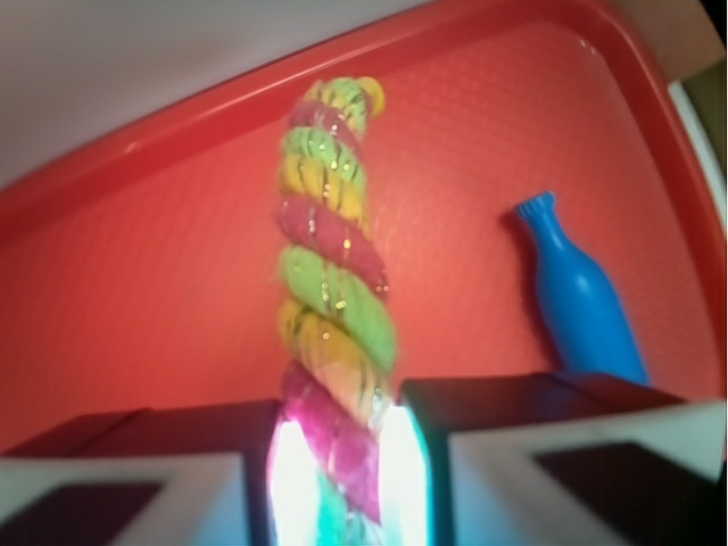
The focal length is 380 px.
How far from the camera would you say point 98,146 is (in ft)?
0.541

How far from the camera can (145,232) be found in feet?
0.574

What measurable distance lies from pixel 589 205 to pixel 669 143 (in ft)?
0.187

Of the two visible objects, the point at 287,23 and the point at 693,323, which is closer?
the point at 287,23

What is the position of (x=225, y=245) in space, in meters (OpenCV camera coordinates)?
(-0.057, -0.016, 0.178)

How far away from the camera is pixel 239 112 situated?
6.74 inches

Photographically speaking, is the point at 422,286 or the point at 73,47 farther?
the point at 422,286

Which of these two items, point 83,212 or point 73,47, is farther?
point 83,212

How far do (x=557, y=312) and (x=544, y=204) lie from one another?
50 millimetres

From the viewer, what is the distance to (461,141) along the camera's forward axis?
18.7 cm

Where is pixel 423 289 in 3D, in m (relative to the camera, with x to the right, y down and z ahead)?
(0.039, 0.005, 0.186)

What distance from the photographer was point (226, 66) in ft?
0.530

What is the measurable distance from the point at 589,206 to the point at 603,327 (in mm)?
69

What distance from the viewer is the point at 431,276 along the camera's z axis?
0.612ft

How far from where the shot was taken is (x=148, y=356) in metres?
0.176

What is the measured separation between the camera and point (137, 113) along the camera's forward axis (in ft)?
0.532

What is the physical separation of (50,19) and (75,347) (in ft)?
0.455

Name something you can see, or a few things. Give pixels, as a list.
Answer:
- multicolored rope (333, 273)
